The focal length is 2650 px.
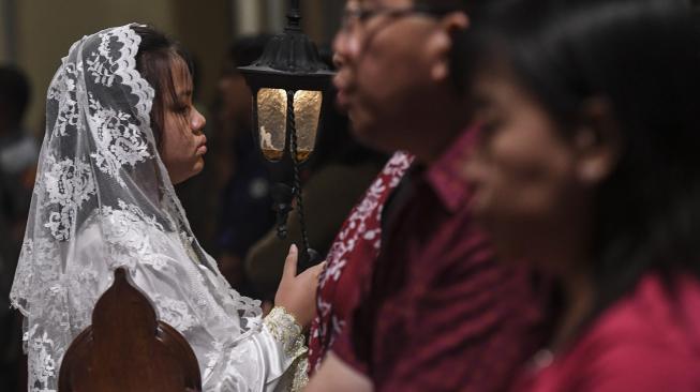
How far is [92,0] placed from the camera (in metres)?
20.5

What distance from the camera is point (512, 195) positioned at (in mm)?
3287

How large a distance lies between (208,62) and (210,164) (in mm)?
5861

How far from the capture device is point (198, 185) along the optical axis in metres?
13.7

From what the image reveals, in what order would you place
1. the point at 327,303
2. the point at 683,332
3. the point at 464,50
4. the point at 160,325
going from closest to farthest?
the point at 683,332
the point at 464,50
the point at 327,303
the point at 160,325

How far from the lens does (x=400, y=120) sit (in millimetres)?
3956

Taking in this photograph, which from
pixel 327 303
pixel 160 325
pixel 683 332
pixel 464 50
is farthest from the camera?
pixel 160 325

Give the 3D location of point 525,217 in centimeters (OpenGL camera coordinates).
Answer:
(22, -3, -329)

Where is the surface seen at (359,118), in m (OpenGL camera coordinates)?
(0.01, 0.12, -4.00)

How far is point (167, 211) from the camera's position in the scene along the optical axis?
22.1ft

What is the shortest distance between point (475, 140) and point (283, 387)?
2909 millimetres

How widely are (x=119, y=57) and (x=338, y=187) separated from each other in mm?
2279

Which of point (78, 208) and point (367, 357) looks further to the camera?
point (78, 208)

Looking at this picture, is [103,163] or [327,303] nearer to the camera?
[327,303]

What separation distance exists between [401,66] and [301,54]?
2790 millimetres

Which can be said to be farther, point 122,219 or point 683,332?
point 122,219

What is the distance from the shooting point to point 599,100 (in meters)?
3.22

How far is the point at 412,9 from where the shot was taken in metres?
3.88

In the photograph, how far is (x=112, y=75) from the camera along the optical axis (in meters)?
6.58

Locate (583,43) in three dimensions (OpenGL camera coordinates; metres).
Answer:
(0.29, 0.19, -3.26)

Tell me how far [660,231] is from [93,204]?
348 cm

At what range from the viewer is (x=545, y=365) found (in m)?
3.34

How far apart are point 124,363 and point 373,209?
1.30 metres
